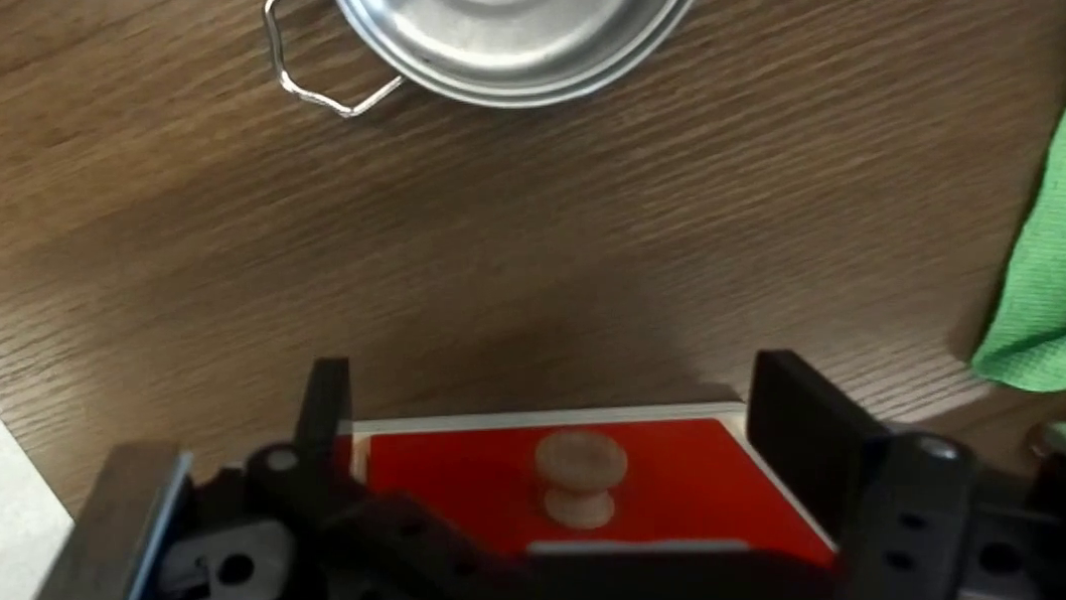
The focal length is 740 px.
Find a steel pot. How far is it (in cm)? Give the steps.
Position in the image: (506, 19)
Edge pixels: (266, 27), (673, 27)
Size in pixels = 673 - 266 = 407 px
Physical size ~ 10.9 cm
Distance = focal length * physical size / size in pixels = 740 * 10.9 / 407 = 19.8 cm
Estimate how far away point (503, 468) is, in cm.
22.3
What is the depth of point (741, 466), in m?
0.22
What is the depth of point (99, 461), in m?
0.26
